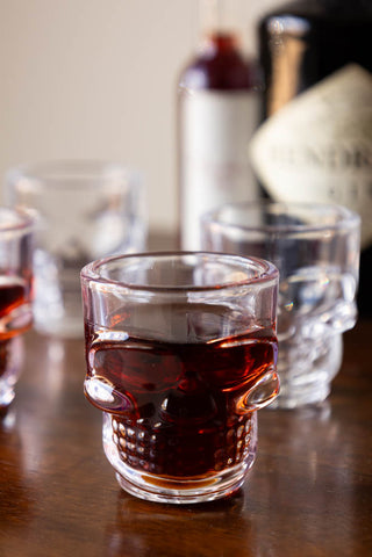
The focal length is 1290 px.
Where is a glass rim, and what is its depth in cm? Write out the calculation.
Pixel: (190, 288)
Opposite edges: (80, 272), (278, 272)
Span in pixels = 278 - 80 = 198 px
Real span ≈ 5.3 cm
Distance = focal length * real span / span in pixels = 1290 * 5.3 / 198 = 34.5 cm
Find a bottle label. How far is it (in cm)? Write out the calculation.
Pixel: (214, 154)
Opposite edges: (197, 248), (226, 92)
Span in pixels = sqrt((226 - 197)^2 + (248 - 92)^2) = 159 px
Real span ≈ 6.5 cm
Distance = focal length * real span / span in pixels = 1290 * 6.5 / 159 = 52.7 cm
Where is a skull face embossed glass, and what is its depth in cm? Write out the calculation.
Pixel: (179, 368)
Opposite edges: (179, 254), (181, 503)
Span in pixels = sqrt((181 - 179)^2 + (503 - 254)^2) = 249 px
Real span ≈ 6.5 cm
Distance = focal length * real span / span in pixels = 1290 * 6.5 / 249 = 33.7 cm
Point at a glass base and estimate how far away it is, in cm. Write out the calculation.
Pixel: (178, 484)
Opposite edges: (116, 472), (244, 478)
Span in pixels = sqrt((244 - 116)^2 + (478 - 472)^2) = 128 px
Real span ≈ 3.4 cm
Distance = focal length * real span / span in pixels = 1290 * 3.4 / 128 = 34.3 cm
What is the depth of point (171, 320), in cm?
33.2
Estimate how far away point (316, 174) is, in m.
0.508
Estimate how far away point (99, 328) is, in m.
0.340
